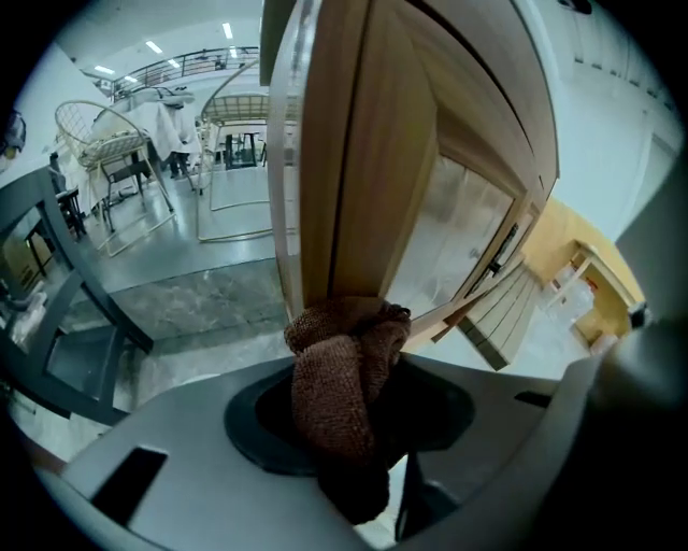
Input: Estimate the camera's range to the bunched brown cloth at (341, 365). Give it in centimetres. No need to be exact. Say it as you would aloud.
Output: seven centimetres
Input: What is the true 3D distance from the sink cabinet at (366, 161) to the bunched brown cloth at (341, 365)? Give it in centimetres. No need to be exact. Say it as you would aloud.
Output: nine centimetres
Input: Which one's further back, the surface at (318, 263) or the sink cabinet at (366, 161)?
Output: the surface at (318, 263)
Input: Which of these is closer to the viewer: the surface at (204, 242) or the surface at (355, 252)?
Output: the surface at (355, 252)
